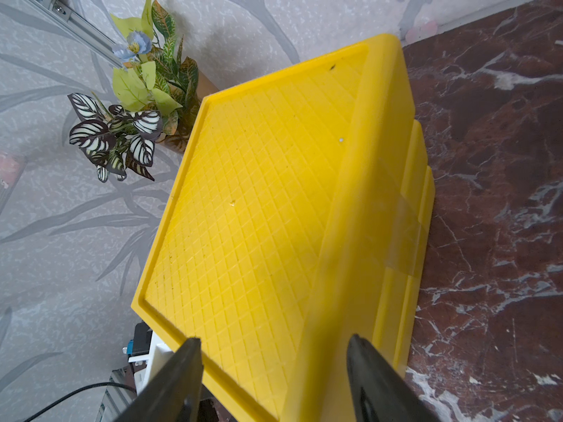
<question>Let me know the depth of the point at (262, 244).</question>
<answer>The depth is 144 millimeters.</answer>
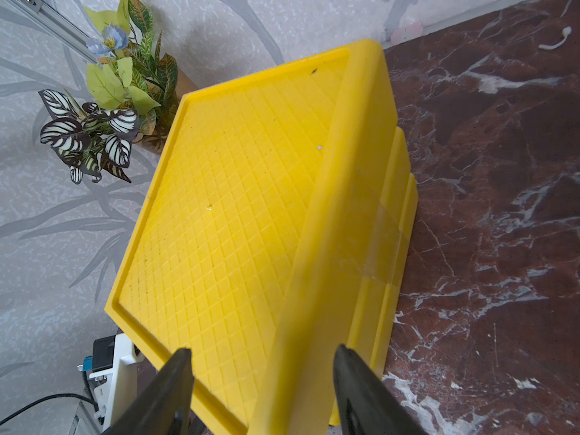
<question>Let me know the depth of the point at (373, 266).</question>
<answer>The depth is 174 millimeters.</answer>
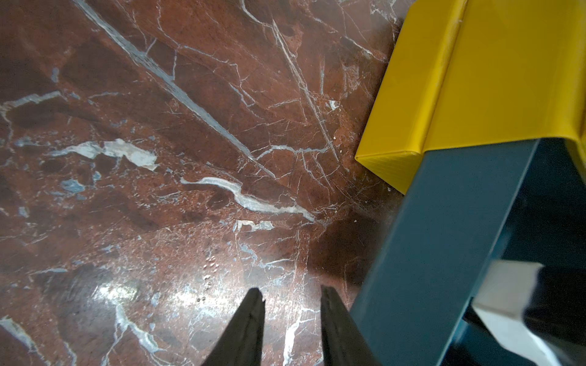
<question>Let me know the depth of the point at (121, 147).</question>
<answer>The depth is 141 millimeters.</answer>
